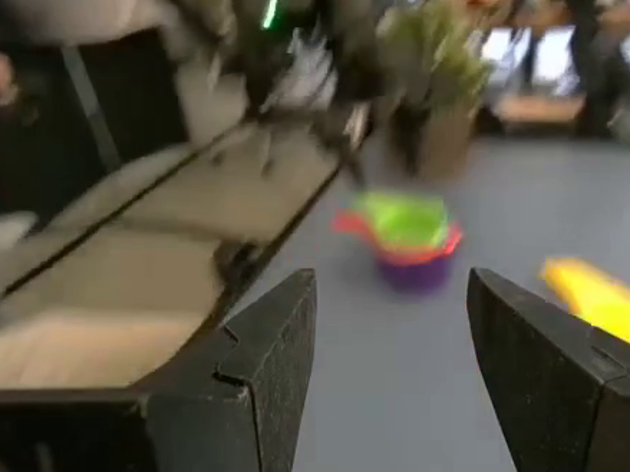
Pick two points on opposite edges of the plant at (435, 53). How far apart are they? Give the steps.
Physical span ~ 12.2 cm
Endpoints: (419, 5), (453, 104)
Span in the image = sqrt((453 - 419)**2 + (104 - 5)**2) = 105 px
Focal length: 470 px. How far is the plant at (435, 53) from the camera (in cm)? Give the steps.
Distance = focal length * physical span / span in the image = 470 * 12.2 / 105 = 54.6 cm
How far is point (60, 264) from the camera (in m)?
1.96
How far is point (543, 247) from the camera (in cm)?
49.7
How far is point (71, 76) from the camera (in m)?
2.30
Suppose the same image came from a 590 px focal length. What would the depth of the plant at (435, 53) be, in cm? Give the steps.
Distance = focal length * physical span / span in the image = 590 * 12.2 / 105 = 68.6 cm
